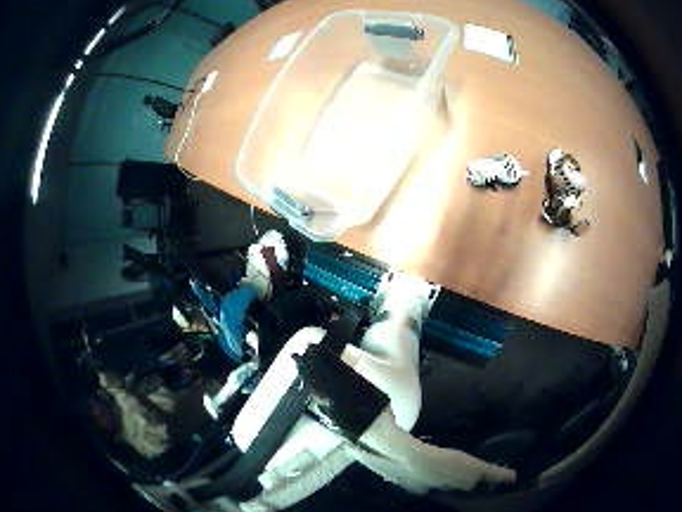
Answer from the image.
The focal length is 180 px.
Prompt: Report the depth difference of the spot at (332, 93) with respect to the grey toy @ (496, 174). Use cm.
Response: 12.6 cm.

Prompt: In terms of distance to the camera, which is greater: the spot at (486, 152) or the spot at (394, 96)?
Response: The spot at (394, 96).

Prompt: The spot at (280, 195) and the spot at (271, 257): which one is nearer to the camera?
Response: The spot at (280, 195).

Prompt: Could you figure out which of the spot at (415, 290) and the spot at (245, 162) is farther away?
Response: The spot at (415, 290).

